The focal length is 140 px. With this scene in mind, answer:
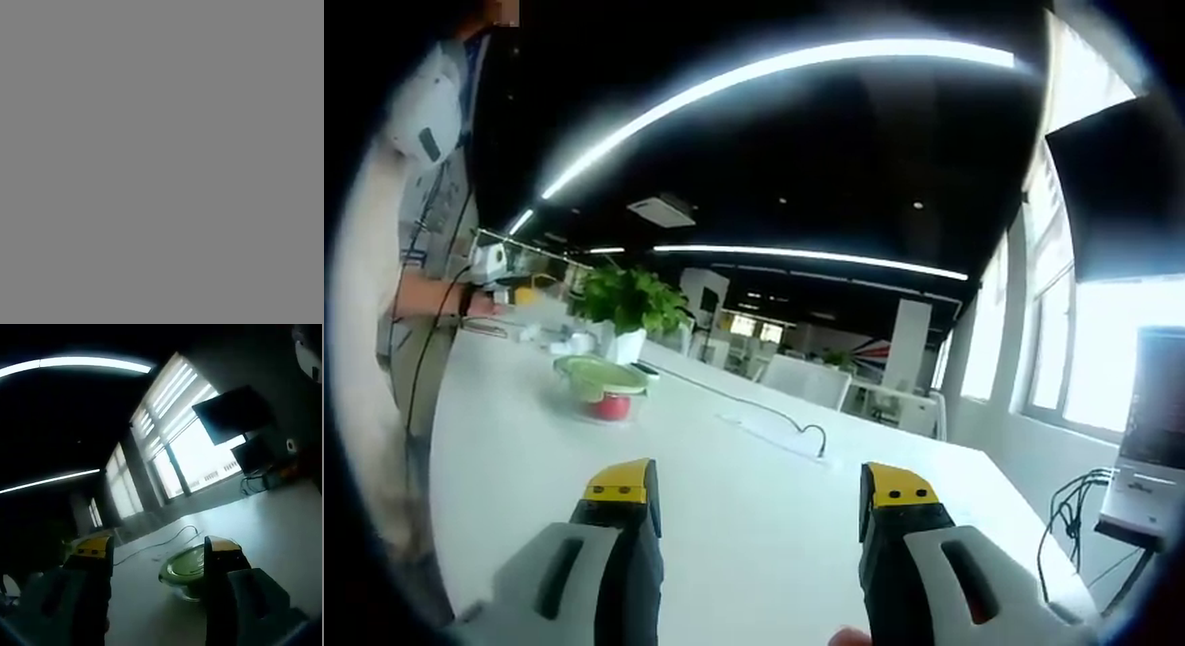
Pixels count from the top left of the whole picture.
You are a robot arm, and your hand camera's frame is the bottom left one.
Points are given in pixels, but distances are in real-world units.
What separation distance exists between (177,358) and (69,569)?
2253 mm

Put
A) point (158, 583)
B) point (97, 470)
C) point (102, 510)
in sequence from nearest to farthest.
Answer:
1. point (158, 583)
2. point (97, 470)
3. point (102, 510)

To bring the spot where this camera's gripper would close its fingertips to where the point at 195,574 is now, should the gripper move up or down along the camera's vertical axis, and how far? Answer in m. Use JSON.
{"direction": "down", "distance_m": 0.104}

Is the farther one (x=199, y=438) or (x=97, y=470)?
(x=97, y=470)

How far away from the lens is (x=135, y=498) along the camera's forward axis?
3.035m

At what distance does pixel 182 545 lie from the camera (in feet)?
1.857

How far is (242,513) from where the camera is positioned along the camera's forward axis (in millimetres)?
613

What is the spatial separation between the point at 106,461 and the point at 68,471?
113.1cm

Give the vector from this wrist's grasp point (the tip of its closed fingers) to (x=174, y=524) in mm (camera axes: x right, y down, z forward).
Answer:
(125, 291, 1056)

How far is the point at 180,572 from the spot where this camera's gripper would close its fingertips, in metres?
0.167

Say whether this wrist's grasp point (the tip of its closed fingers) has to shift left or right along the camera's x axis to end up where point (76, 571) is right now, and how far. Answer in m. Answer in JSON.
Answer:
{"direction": "left", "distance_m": 0.037}

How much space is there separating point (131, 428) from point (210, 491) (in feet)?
6.288

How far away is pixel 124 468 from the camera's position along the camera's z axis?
3.136 metres

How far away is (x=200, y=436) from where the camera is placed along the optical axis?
159.2 cm

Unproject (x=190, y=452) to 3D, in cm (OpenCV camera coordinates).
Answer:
(38.5, -41.2, 176.1)

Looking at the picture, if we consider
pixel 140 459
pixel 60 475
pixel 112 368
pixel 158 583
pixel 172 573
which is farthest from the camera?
pixel 60 475

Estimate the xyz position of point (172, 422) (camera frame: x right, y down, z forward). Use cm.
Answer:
(16.3, -85.8, 184.1)

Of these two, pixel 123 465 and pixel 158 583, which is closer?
pixel 158 583

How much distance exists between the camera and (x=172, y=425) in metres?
1.854

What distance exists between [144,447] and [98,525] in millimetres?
3335

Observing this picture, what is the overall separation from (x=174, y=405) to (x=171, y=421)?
0.806 ft

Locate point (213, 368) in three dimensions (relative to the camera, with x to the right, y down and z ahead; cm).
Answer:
(59.0, -121.4, 105.3)

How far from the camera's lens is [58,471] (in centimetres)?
298.8

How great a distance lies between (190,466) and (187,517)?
81.7cm

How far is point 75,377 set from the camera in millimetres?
1219

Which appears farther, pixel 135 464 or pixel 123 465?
pixel 123 465

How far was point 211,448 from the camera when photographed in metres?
1.530
